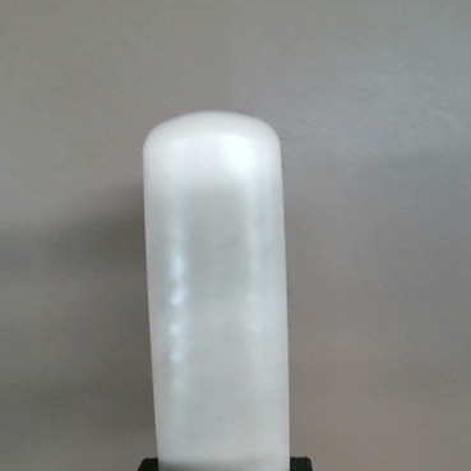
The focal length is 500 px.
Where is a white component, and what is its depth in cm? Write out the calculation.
Location: (213, 193)
Edges: (152, 363), (286, 357)
Size in pixels = sqrt((286 - 152)**2 + (363 - 357)**2) = 134 px
Physical size ~ 3.8 cm
Depth = focal length * physical size / size in pixels = 500 * 3.8 / 134 = 14.2 cm
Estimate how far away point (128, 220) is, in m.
0.285
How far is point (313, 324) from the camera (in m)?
0.300
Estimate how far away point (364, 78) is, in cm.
26.6
